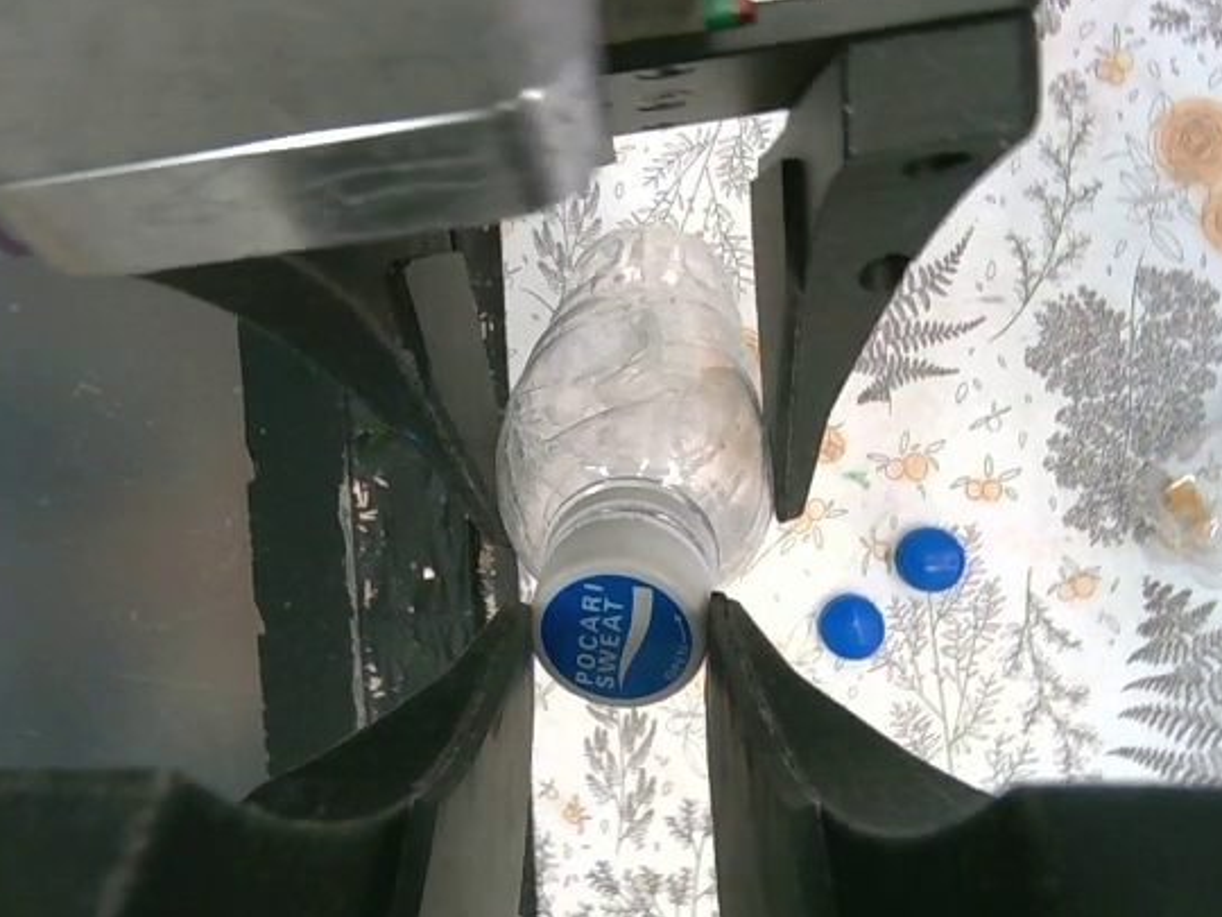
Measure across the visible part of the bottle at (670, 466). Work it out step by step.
Physical size ≈ 5.6 cm
Edges: (498, 466), (766, 466)
Apparent size = 766 − 498 = 268 px
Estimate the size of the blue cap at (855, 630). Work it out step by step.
Physical size ≈ 3.1 cm
Edges: (827, 602), (875, 650)
Apparent size = √((875 − 827)² + (650 − 602)²) = 68 px
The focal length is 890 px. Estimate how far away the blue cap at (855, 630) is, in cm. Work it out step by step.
Depth = focal length × physical size ÷ apparent size = 890 × 3.1 ÷ 68 = 40.6 cm
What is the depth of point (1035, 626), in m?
0.416
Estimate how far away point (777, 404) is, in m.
0.173
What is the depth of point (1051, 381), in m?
0.417
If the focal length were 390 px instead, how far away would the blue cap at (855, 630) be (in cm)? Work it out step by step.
Depth = focal length × physical size ÷ apparent size = 390 × 3.1 ÷ 68 = 17.8 cm
